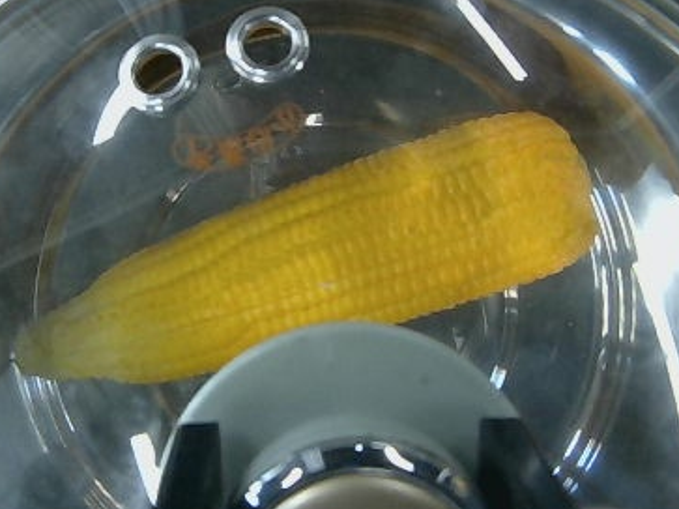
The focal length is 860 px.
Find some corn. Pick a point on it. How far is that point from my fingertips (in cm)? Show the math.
Where the fingertips would meet: pixel (348, 467), depth ≈ 16.0 cm
Corn: pixel (459, 214), depth ≈ 24.0 cm
Forward = object depth − fingertip depth = 24.0 − 16.0 = 8.0 cm
Right of the fingertips ≈ 3.6 cm
Down from the fingertips ≈ -4.0 cm
Straight-line distance = √(forward² + right² + down²) = √(8.0² + 3.6² + (-4.0)²) = 9.6 cm
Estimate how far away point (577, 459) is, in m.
0.256
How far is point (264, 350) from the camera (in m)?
0.163
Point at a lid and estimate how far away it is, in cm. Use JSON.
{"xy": [272, 30], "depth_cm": 24.0}
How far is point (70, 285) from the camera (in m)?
0.255
